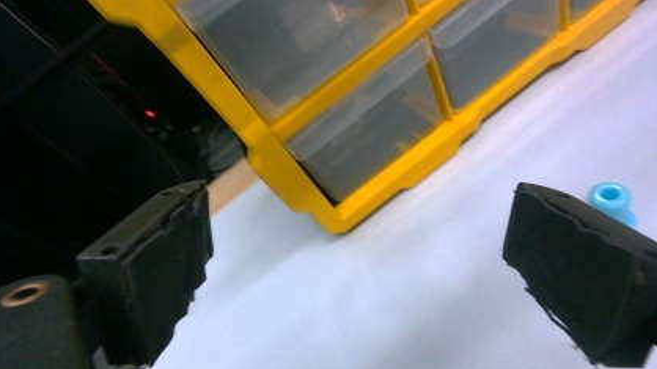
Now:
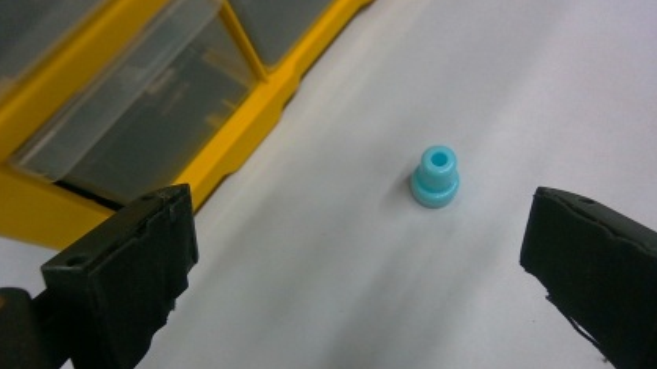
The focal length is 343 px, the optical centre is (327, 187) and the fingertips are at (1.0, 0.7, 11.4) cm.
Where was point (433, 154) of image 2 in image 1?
[602, 190]
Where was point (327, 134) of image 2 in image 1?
[498, 168]
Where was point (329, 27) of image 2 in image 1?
[517, 80]
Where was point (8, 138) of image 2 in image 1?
[289, 128]
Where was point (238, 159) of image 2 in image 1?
[415, 178]
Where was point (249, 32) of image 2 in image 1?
[445, 81]
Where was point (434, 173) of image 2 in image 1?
[603, 206]
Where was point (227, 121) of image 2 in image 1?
[412, 147]
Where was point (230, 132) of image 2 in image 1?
[413, 156]
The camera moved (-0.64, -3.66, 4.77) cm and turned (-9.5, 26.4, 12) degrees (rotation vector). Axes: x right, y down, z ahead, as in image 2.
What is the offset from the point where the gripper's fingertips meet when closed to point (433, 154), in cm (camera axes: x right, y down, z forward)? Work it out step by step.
In image 1: (602, 190)
Lens distortion: small
Corrected for the turn = (602, 190) rotated by (9.5, -26.4, -12) degrees = (396, 105)
Parallax in y = 105 - 154 = -49 px
Pixels from centre = 105 - 187 = -82 px
Depth = (focal length · move down - pixels from centre · move ahead) / parallax = (343 · (-3.66) - (-82) · 4.77) / (-49) = (-1255.38 - (-391.14)) / (-49) = -864.24 / (-49) = 17.6 cm
Right of the camera = (x - centre x) · depth / focal length = (433 - 327) · 17.6 / 343 = 5.4 cm
Down from the camera = (y - centre y) · depth / focal length = (154 - 187) · 17.6 / 343 = -1.7 cm
From the fingertips = (right, down, depth) - fingertips = (5.4, -1.7, 17.6) - (1.0, 0.7, 11.4) = (4.4, -2.4, 6.2) cm
Would closing now pinch that exact spot? no
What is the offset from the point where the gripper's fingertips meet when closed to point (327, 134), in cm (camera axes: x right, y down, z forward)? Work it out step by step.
In image 1: (498, 168)
Lens distortion: small
Corrected for the turn = (498, 168) rotated by (9.5, -26.4, -12) degrees = (318, 97)
Parallax in y = 97 - 134 = -37 px
Pixels from centre = 97 - 187 = -90 px
Depth = (focal length · move down - pixels from centre · move ahead) / parallax = (343 · (-3.66) - (-90) · 4.77) / (-37) = (-1255.38 - (-429.3)) / (-37) = -826.08 / (-37) = 22.3 cm
Right of the camera = (x - centre x) · depth / focal length = (327 - 327) · 22.3 / 343 = 0.0 cm
Down from the camera = (y - centre y) · depth / focal length = (134 - 187) · 22.3 / 343 = -3.4 cm
From the fingertips = (right, down, depth) - fingertips = (0.0, -3.4, 22.3) - (1.0, 0.7, 11.4) = (-1.0, -4.1, 10.9) cm
Would closing now pinch that exact spot? no
